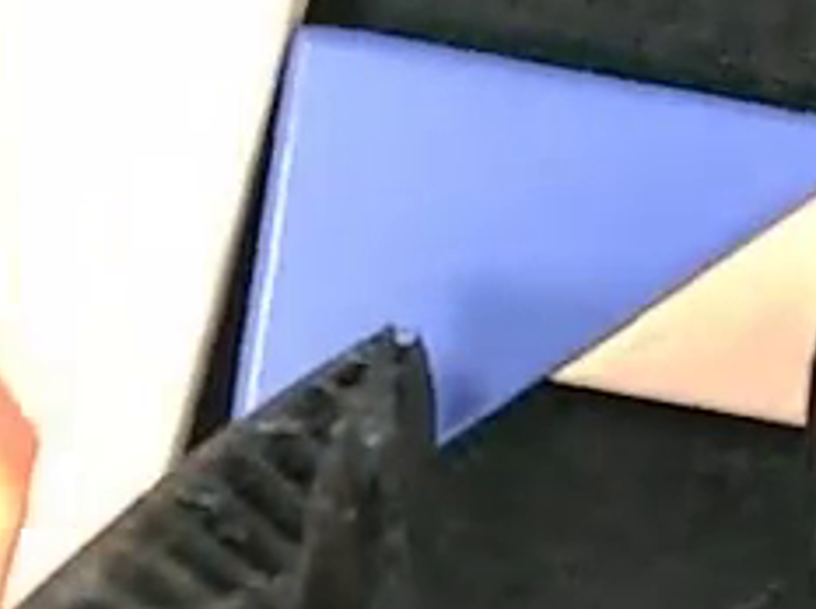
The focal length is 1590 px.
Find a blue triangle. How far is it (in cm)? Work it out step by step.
Pixel: (499, 208)
Edges: (535, 383), (583, 75)
Size in pixels = √((583 − 535)² + (383 − 75)²) = 312 px
True size ≈ 2.5 cm
Distance = focal length × true size / size in pixels = 1590 × 2.5 / 312 = 12.7 cm
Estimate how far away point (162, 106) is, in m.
0.128
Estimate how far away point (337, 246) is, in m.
0.127
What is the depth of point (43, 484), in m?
0.133
